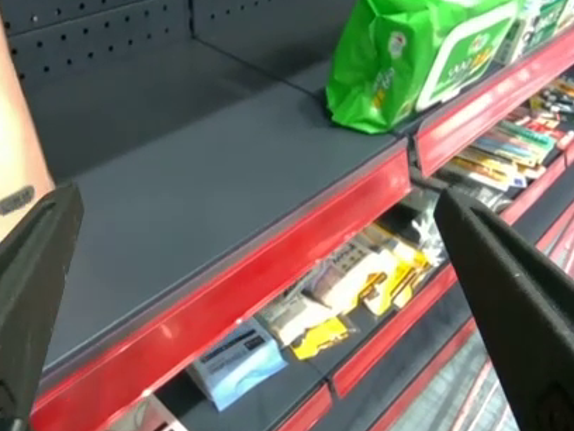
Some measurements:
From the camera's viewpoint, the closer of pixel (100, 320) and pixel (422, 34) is pixel (100, 320).
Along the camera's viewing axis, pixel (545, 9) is 0.520 m out.
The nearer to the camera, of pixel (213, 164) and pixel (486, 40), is pixel (213, 164).
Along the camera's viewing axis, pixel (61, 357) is 0.228 m out.
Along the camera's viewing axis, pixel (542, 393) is 0.091 m out.
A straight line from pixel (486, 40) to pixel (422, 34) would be 0.103 m long.
